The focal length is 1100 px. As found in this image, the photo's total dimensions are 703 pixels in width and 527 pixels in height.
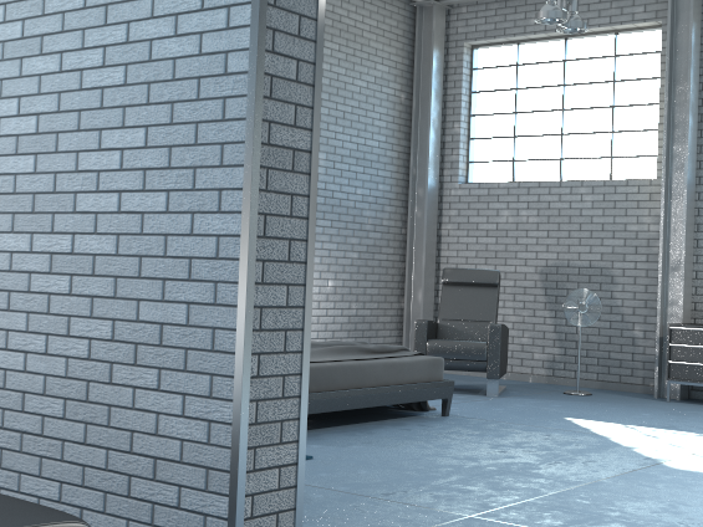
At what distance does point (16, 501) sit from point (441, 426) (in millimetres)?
4638

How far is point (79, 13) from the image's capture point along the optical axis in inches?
154

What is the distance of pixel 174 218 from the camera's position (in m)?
3.57

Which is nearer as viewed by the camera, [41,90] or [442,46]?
[41,90]

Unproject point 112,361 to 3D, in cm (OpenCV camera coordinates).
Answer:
(-80, 33, 373)

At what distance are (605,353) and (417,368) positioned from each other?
3.45 meters

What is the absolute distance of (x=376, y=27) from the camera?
1122cm

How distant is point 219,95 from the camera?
346cm

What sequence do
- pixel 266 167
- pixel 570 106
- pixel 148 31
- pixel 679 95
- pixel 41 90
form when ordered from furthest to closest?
pixel 570 106
pixel 679 95
pixel 41 90
pixel 148 31
pixel 266 167

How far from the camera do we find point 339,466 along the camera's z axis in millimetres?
5667

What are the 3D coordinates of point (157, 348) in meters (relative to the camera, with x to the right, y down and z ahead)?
(-0.63, 0.28, 3.60)

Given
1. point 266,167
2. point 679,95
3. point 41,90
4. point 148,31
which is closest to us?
point 266,167

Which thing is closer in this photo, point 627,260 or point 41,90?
point 41,90

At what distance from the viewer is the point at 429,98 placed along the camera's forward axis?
1148cm

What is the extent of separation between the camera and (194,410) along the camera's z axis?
348 cm

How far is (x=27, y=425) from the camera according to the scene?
13.1 ft

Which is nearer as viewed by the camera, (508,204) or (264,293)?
(264,293)

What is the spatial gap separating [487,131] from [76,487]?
8.43 m

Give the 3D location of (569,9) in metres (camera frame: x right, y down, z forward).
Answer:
(1.84, -2.15, 9.22)

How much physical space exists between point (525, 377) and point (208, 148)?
796cm

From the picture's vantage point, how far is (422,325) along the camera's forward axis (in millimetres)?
9520

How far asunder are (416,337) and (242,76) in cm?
631

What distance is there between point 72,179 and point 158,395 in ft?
2.83
